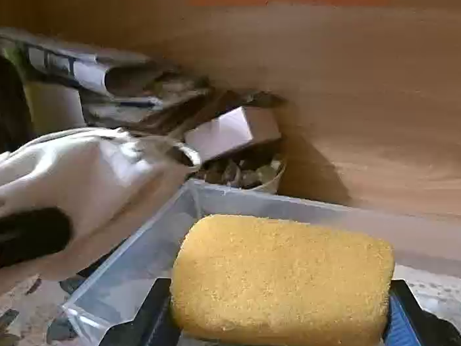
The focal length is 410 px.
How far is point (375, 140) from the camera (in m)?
0.401
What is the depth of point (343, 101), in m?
0.394
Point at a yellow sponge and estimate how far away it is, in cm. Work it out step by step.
Location: (250, 281)
Edge pixels: (172, 270), (388, 298)
Span in the image = √((388 - 172)² + (298 - 270)²) = 218 px
Actual span ≈ 5.9 cm
Distance = focal length · actual span / span in the image = 410 · 5.9 / 218 = 11.1 cm
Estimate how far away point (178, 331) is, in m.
0.103
